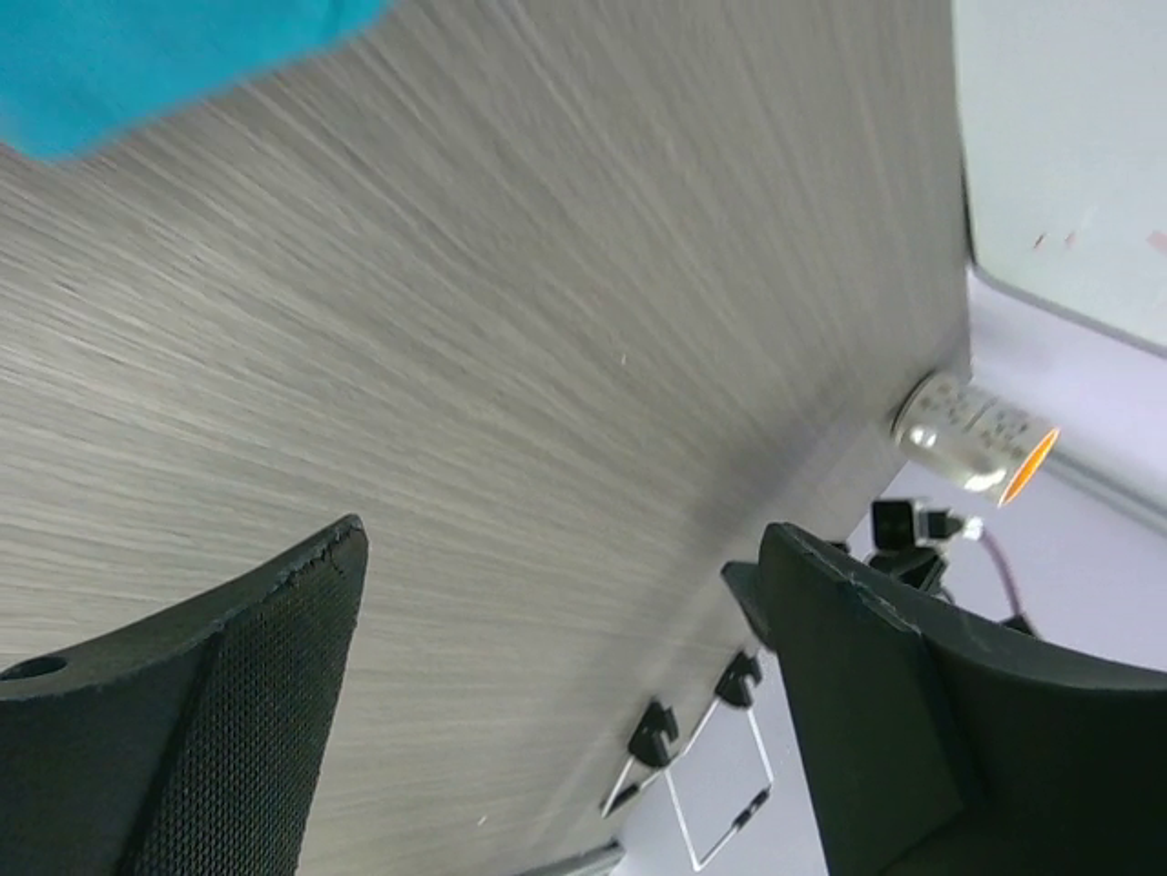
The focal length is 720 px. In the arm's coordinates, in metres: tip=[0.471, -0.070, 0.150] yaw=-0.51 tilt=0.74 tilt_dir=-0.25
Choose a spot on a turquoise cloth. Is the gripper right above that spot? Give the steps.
Turquoise cloth: pixel (92, 68)
Where the gripper would land: (291, 294)
Error right in the image ≈ -0.034 m
Error up in the image ≈ 0.073 m
Image right, in the arm's axes = (cos(yaw), sin(yaw)) = (cos(-0.51), sin(-0.51)) = (0.873, -0.488)
Image up, in the arm's axes = (-sin(yaw), cos(yaw)) = (0.488, 0.873)
Move = error right × image right + error up × image up = -0.034 × (0.873, -0.488) + 0.073 × (0.488, 0.873) = (0.006, 0.080) m
Target = tip + move = (0.471, -0.070) + (0.006, 0.080) = (0.477, 0.010) m
Distance to move = √(0.006² + 0.080²) = 0.080 m
Lined up (within 0.02 m)? 0.080 ≥ 0.02, so no
